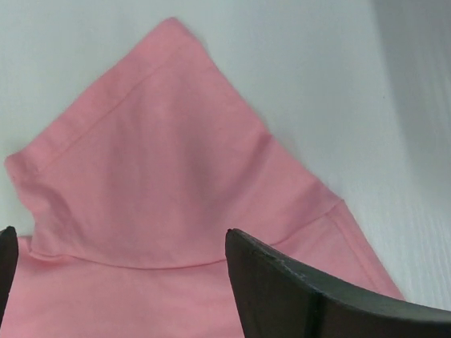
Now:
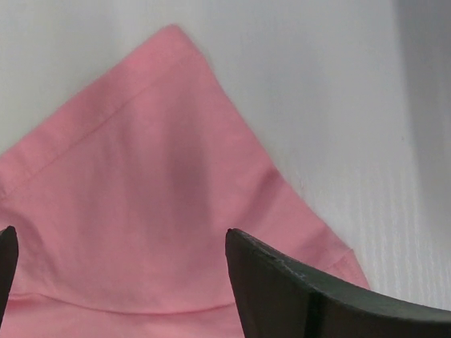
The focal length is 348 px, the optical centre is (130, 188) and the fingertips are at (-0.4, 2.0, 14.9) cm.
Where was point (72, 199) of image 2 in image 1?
[93, 171]
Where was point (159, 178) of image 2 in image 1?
[166, 148]
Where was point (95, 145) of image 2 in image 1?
[111, 124]
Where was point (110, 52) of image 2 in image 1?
[119, 44]
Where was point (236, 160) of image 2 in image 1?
[233, 127]
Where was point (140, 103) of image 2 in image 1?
[147, 86]
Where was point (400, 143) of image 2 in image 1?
[381, 101]
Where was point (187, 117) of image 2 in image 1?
[189, 94]
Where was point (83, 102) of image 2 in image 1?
[99, 89]
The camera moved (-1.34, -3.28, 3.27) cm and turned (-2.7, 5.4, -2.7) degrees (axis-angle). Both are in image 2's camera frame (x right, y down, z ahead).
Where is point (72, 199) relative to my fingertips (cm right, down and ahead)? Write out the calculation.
Same point in image 1: (93, 171)
Lens distortion: small
Corrected for the turn = (93, 171) rotated by (2.7, -5.4, 2.7) degrees = (60, 152)
Parallax in y = 152 − 199 = -47 px
Pixels from centre = 152 − 188 = -36 px
Depth = (focal length × move down − pixels from centre × move ahead) / parallax = (348 × (-3.28) − (-36) × 3.27) / (-47) = (-1141.44 − (-117.72)) / (-47) = -1023.72 / (-47) = 21.8 cm
Right of the camera = (x − centre x) × depth / focal length = (72 − 130) × 21.8 / 348 = -3.6 cm
Down from the camera = (y − centre y) × depth / focal length = (199 − 188) × 21.8 / 348 = 0.7 cm
From the fingertips = (right, down, depth) − fingertips = (-3.6, 0.7, 21.8) − (-0.4, 2.0, 14.9) = (-3.2, -1.3, 6.9) cm
Between the fingers? no
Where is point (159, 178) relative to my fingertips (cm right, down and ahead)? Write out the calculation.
Same point in image 1: (166, 148)
Lens distortion: small
Corrected for the turn = (166, 148) rotated by (2.7, -5.4, 2.7) degrees = (135, 133)
Parallax in y = 133 − 178 = -45 px
Pixels from centre = 133 − 188 = -55 px
Depth = (focal length × move down − pixels from centre × move ahead) / parallax = (348 × (-3.28) − (-55) × 3.27) / (-45) = (-1141.44 − (-179.85)) / (-45) = -961.59 / (-45) = 21.4 cm
Right of the camera = (x − centre x) × depth / focal length = (159 − 130) × 21.4 / 348 = 1.8 cm
Down from the camera = (y − centre y) × depth / focal length = (178 − 188) × 21.4 / 348 = -0.6 cm
From the fingertips = (right, down, depth) − fingertips = (1.8, -0.6, 21.4) − (-0.4, 2.0, 14.9) = (2.2, -2.6, 6.5) cm
Between the fingers? no
